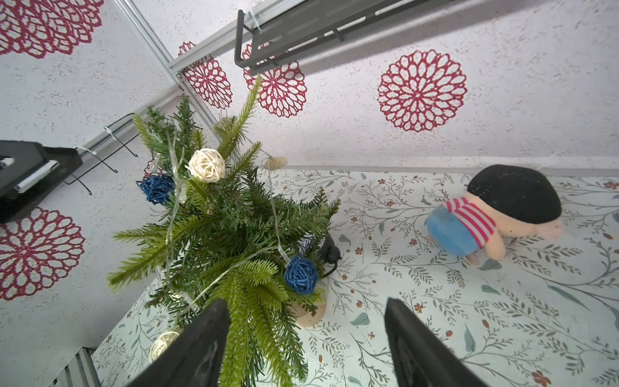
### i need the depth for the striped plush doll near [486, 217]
Maybe 13.2 inches.

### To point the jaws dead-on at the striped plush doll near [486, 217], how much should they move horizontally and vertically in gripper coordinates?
The gripper should go 10.8 inches to the right and 3.8 inches down.

